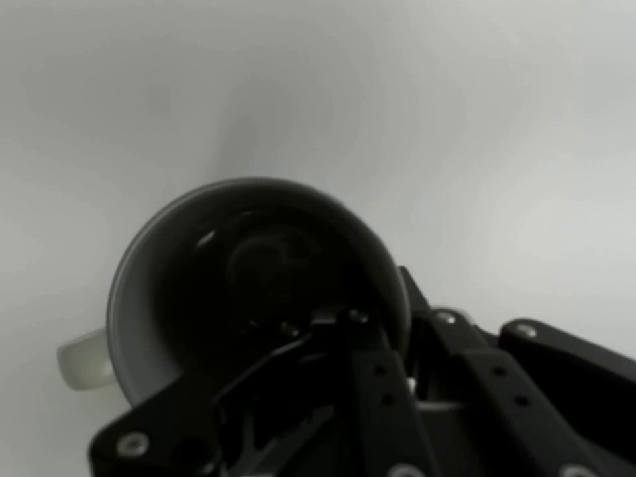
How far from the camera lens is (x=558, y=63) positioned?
25.3cm

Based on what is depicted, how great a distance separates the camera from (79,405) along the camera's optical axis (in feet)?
0.86

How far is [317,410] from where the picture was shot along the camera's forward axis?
12.4 cm

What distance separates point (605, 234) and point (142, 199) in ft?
0.79

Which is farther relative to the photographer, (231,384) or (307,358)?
(307,358)

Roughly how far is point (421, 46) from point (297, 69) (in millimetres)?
64

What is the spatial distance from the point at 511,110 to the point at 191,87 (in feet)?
0.55

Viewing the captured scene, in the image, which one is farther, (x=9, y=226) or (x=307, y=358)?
(x=9, y=226)

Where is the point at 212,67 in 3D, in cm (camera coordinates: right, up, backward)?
(-5.6, 9.0, -25.4)

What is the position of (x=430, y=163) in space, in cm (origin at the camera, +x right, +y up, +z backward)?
(5.8, 3.9, -25.6)

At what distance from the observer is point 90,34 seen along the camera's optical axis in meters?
0.25

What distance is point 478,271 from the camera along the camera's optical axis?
0.847ft

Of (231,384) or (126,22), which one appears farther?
(126,22)

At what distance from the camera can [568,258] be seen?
25.8 cm

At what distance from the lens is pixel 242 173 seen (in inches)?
10.14

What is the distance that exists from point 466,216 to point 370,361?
173 mm

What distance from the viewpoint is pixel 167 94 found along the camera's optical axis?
25.5cm

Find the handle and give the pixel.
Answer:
(87, 360)
